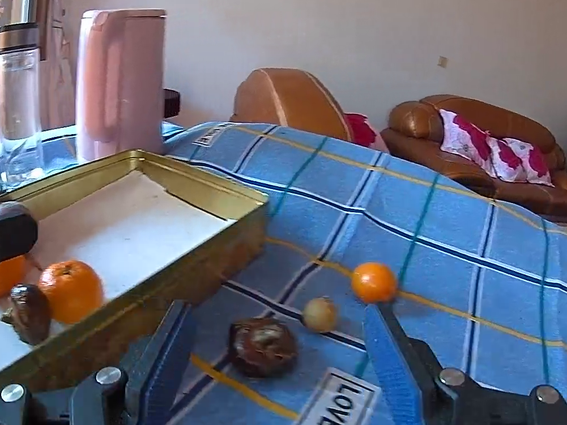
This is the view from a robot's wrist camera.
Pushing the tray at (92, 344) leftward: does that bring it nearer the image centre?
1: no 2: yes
1
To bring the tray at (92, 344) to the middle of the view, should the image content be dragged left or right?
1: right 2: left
1
